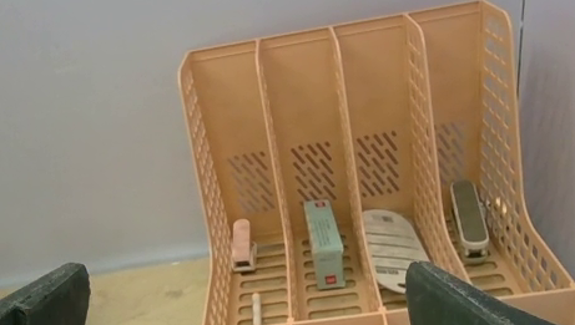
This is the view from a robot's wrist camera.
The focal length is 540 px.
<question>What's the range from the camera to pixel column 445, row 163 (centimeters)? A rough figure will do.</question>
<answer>67 centimeters.</answer>
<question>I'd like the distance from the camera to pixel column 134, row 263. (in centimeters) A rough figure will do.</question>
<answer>74 centimeters.</answer>
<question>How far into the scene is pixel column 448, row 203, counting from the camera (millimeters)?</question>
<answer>683 millimeters.</answer>
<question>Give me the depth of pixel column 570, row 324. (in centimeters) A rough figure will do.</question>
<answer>45 centimeters.</answer>
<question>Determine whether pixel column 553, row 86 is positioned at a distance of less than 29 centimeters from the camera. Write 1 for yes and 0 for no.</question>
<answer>0</answer>
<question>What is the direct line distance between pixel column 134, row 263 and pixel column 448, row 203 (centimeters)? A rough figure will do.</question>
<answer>43 centimeters.</answer>
